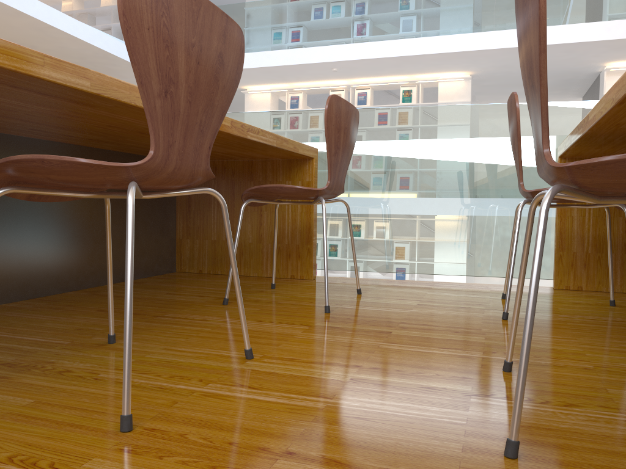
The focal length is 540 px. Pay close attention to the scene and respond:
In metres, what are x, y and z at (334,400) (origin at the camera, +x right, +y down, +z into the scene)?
(0.04, 0.28, 0.92)

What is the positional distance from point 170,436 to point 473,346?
2.61ft

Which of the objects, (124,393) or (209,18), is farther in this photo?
(209,18)

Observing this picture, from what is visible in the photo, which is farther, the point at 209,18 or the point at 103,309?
the point at 103,309

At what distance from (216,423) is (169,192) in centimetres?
44

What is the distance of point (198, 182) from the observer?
3.51 ft

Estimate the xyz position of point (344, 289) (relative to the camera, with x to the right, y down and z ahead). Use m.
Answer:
(0.13, 0.22, 2.20)

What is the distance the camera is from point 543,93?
0.77 m

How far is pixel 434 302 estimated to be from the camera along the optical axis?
1.92 m

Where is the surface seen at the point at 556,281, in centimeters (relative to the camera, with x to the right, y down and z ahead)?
(103, 20, 229)

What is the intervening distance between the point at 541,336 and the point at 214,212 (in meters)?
1.67

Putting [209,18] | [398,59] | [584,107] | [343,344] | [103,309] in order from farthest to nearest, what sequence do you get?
[398,59] > [584,107] > [103,309] > [343,344] > [209,18]

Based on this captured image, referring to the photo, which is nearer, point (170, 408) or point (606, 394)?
point (170, 408)

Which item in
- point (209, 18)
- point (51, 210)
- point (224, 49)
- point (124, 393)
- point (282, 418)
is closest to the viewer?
point (124, 393)

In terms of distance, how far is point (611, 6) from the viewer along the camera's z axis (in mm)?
6355

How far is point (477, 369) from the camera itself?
1114 mm

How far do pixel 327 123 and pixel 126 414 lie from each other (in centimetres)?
115

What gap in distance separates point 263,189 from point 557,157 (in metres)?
1.32

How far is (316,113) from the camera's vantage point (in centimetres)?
258

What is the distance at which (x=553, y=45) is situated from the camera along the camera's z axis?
652 cm

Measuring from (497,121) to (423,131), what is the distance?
317mm

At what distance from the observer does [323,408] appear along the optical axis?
0.89 metres

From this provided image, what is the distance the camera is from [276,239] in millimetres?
2155
